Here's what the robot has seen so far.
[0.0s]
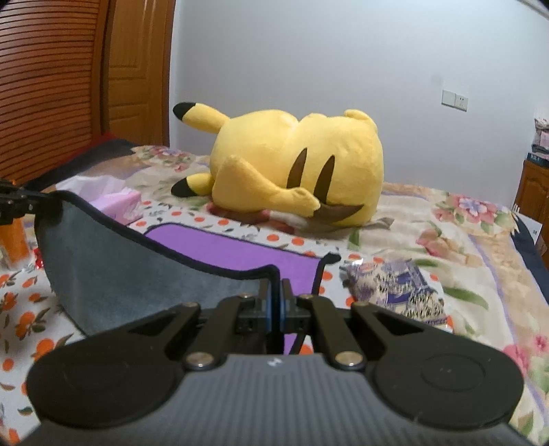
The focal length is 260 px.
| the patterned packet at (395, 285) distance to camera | 274 millimetres |
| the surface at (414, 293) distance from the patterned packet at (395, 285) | 26 millimetres |
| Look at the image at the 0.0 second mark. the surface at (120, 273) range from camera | 172 millimetres |
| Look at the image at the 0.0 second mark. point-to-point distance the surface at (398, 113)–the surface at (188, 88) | 1464 millimetres |
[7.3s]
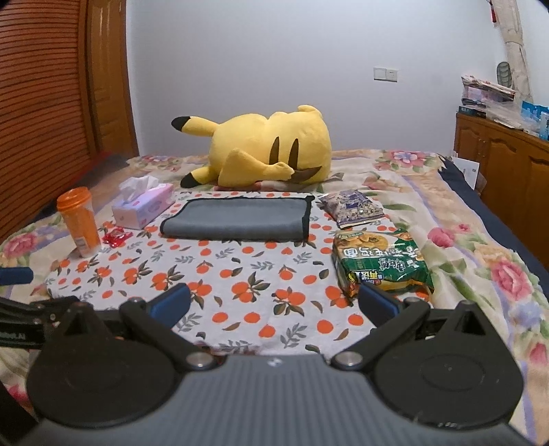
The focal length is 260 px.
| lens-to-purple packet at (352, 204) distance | 529 millimetres |
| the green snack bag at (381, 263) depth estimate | 336 millimetres |
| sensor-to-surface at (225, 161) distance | 670 millimetres |
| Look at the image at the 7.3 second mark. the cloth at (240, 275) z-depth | 385 millimetres |
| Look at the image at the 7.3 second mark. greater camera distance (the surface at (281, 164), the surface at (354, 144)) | The surface at (354, 144) |
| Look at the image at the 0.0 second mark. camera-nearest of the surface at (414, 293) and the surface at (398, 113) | The surface at (414, 293) |
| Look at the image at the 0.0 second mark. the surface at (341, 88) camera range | 1293 millimetres |
